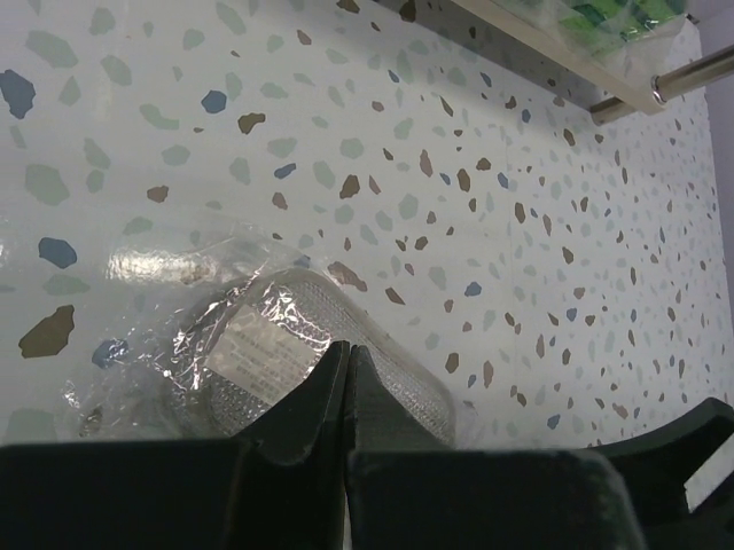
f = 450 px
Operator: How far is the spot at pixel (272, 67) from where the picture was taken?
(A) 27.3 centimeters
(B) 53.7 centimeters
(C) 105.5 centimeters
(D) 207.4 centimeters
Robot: (A) 27.3 centimeters
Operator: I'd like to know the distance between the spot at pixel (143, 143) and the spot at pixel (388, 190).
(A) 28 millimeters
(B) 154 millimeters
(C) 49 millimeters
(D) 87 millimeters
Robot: (B) 154 millimeters
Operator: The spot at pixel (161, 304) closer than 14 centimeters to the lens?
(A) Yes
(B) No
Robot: (B) No
